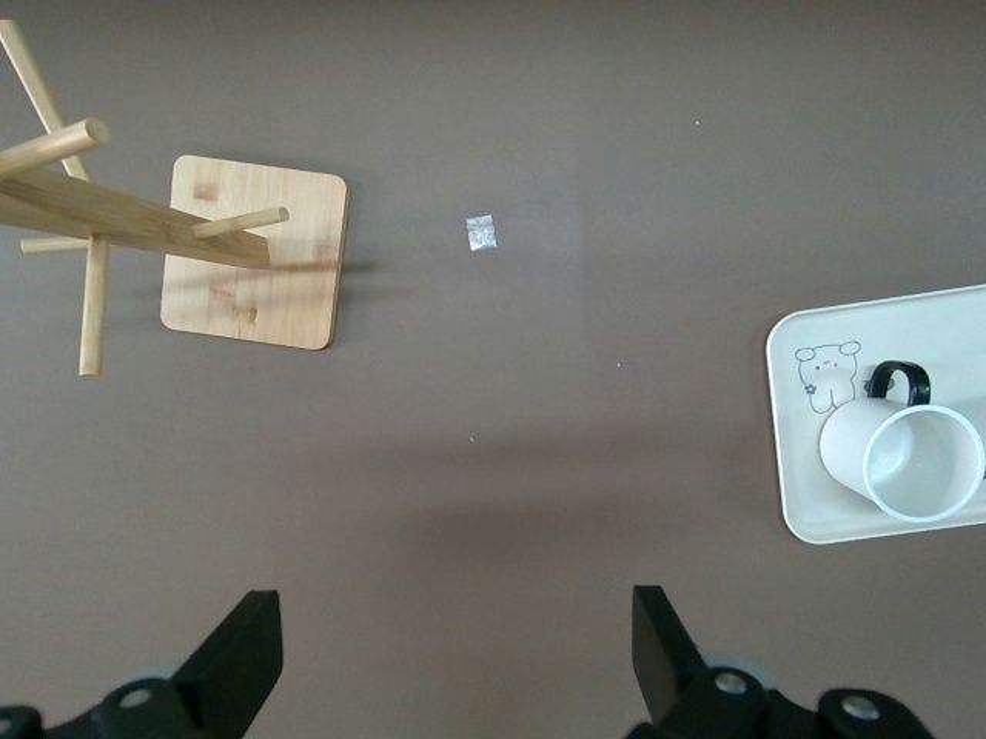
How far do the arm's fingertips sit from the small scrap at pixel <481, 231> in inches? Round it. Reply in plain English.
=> approx 17 in
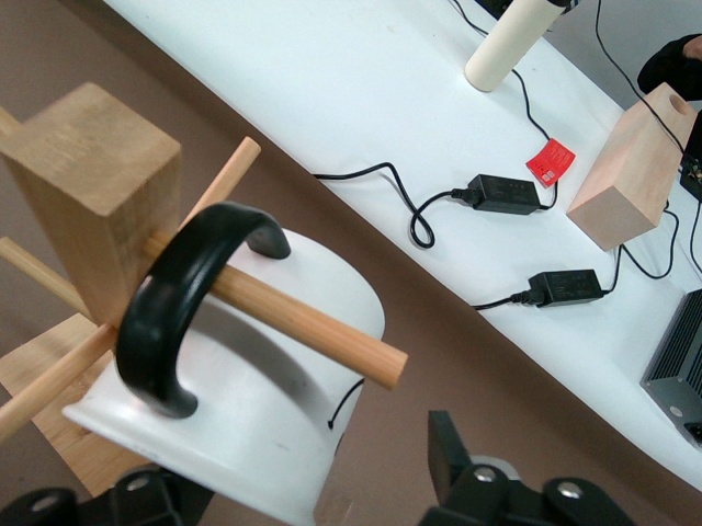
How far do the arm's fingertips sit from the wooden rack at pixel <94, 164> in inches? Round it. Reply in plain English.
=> approx 5 in
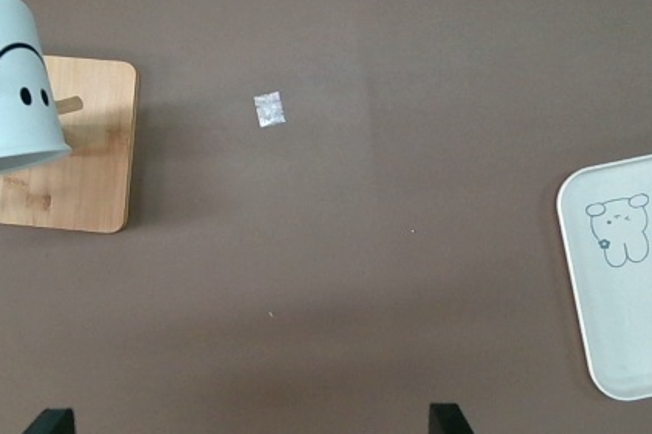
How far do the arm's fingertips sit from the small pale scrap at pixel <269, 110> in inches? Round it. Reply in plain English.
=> approx 17 in
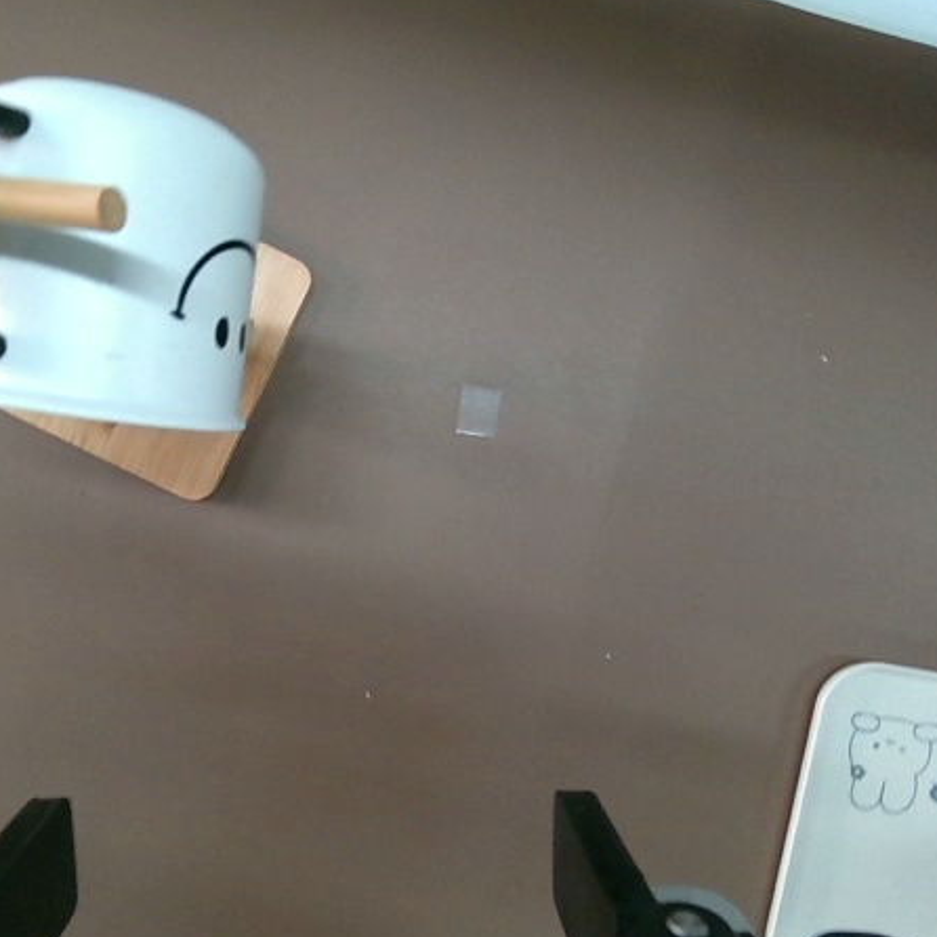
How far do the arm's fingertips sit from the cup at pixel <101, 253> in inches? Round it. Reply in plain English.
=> approx 6 in
